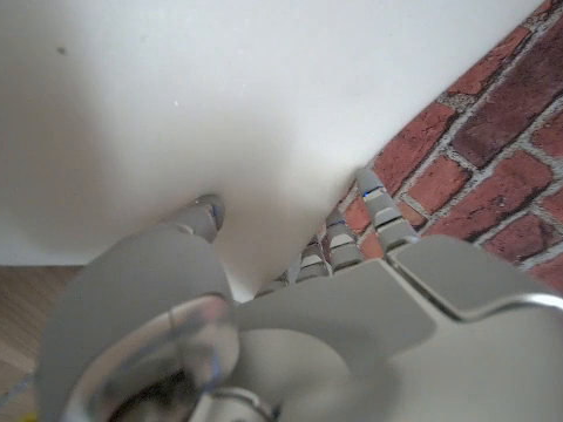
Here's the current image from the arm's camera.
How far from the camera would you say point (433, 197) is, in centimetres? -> Approx. 45.5 cm.
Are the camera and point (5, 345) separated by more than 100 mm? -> Yep.
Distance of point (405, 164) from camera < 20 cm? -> Nope.
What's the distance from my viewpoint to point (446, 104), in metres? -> Approx. 0.389 m.
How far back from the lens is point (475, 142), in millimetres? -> Approx. 389 mm.
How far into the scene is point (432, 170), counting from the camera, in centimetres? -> Approx. 43.8 cm.
